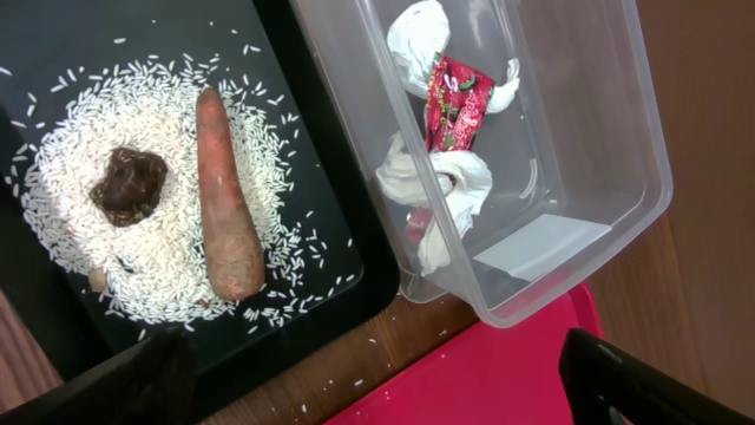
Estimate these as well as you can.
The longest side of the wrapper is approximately 6.7 centimetres.
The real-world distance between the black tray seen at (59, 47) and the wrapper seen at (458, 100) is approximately 24.5 centimetres.
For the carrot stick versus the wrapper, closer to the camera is the carrot stick.
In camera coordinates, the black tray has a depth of 20.8 centimetres.
